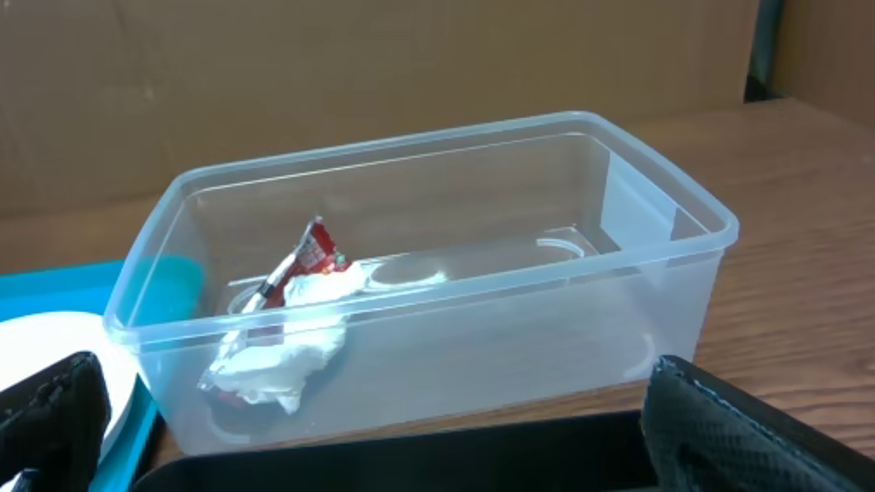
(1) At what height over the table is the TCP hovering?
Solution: I'd estimate 18.0 cm.
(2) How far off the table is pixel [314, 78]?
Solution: Its height is 10.4 cm.
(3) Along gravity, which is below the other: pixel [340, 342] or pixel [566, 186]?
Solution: It's pixel [566, 186].
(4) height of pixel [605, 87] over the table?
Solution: Its height is 4.5 cm.
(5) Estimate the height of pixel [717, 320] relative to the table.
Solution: Its height is 0.0 cm.
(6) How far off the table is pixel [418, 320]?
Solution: It's 7.5 cm up.
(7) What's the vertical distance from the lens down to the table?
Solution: It's 25.1 cm up.
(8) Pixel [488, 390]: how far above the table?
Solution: It's 1.6 cm up.
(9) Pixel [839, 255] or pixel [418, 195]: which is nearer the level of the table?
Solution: It's pixel [839, 255].
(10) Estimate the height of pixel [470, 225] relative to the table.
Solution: It's 1.8 cm up.
